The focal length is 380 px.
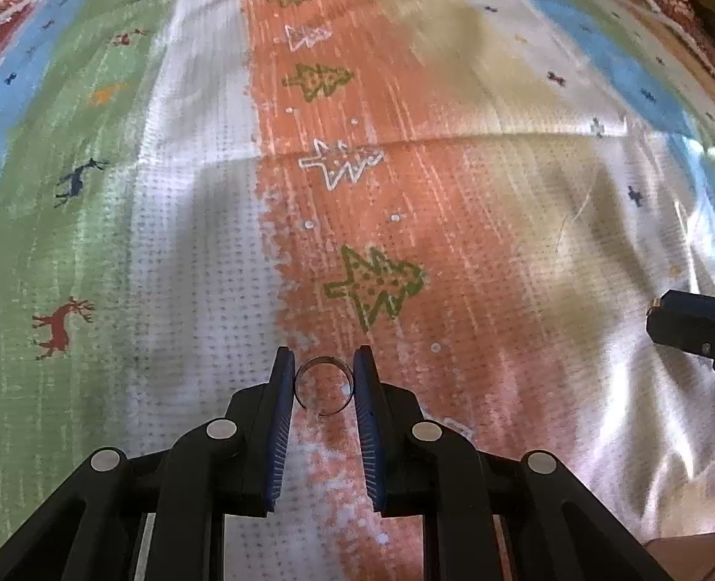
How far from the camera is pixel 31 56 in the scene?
207mm

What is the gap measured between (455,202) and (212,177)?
0.120 meters

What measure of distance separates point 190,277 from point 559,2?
53.6cm

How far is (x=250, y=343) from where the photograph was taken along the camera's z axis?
14.1 centimetres

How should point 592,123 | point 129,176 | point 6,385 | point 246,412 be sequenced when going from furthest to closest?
point 592,123
point 129,176
point 6,385
point 246,412

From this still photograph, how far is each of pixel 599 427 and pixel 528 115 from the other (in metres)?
0.191

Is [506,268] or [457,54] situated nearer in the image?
[506,268]

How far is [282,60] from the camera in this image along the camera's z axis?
0.700 feet

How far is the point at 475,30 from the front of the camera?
25.5 cm

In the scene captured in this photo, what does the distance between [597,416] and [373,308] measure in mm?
118

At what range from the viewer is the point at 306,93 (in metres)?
0.202

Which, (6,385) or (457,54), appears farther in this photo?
(457,54)

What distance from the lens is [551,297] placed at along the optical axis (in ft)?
0.546

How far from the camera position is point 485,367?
0.150 meters

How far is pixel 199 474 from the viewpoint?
0.208ft

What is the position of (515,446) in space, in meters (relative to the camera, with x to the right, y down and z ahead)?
(0.065, 0.064, 0.137)

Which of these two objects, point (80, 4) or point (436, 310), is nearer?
point (436, 310)

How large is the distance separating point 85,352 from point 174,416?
0.050 metres

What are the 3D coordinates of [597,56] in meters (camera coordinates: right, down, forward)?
(0.256, -0.232, 0.278)

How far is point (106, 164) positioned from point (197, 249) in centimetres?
8.4

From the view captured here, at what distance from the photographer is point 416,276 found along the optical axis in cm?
16.3

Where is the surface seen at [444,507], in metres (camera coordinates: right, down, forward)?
(0.016, 0.040, 0.060)

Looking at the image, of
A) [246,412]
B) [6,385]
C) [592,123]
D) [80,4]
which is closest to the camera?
[246,412]
